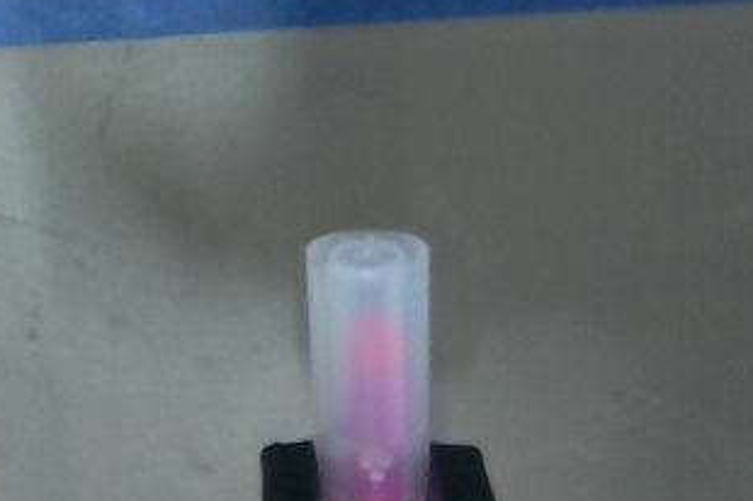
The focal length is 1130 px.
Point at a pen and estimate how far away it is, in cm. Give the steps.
Location: (365, 276)
Opposite edges: (319, 460), (426, 460)
Apparent span = 426 − 319 = 107 px
Actual span ≈ 1.4 cm
Depth = focal length × actual span / apparent span = 1130 × 1.4 / 107 = 14.8 cm
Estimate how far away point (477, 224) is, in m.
0.20
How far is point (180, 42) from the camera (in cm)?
19.6
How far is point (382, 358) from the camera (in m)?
0.15
